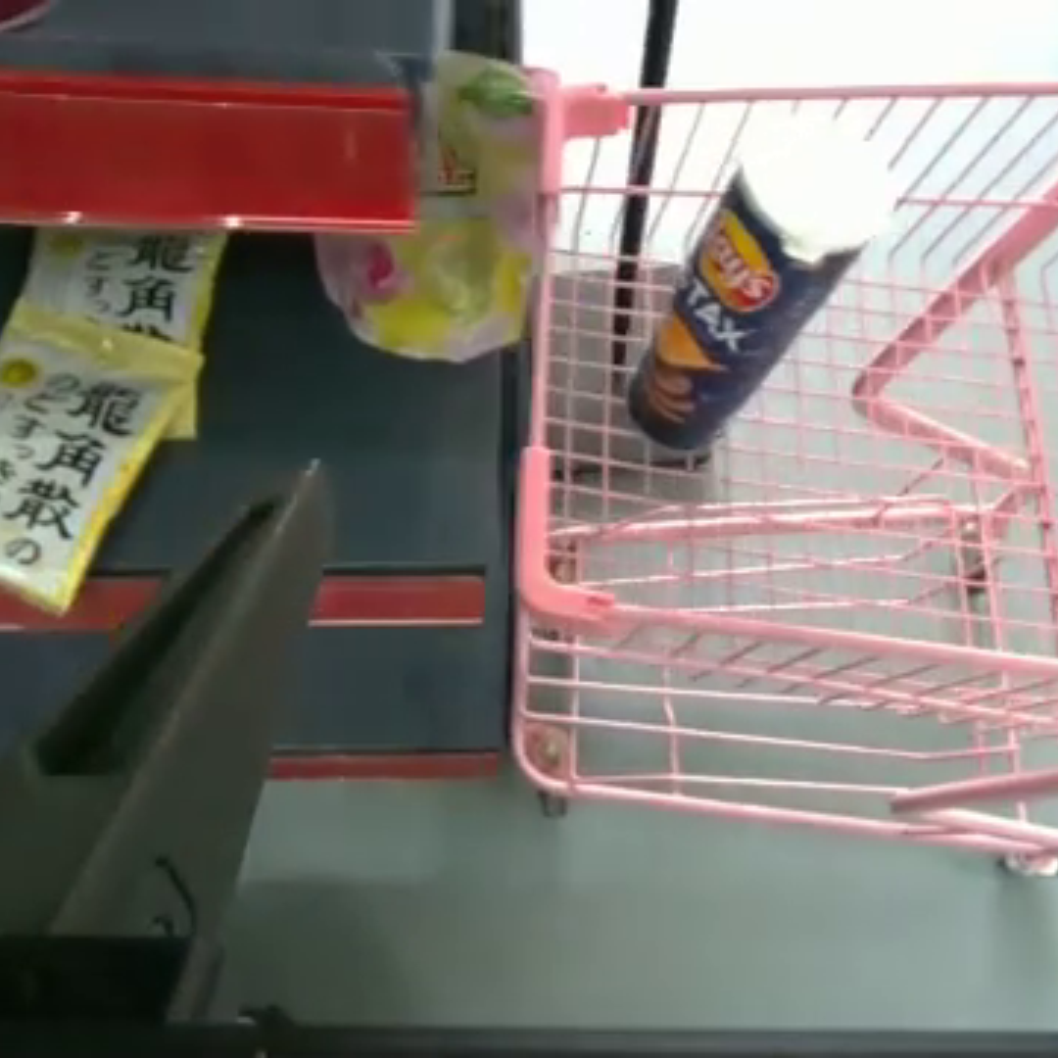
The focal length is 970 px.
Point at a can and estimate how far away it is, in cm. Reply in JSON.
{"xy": [806, 207], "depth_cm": 40.5}
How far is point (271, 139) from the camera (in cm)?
25.6
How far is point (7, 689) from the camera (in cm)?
97.1
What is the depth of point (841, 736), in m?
1.159
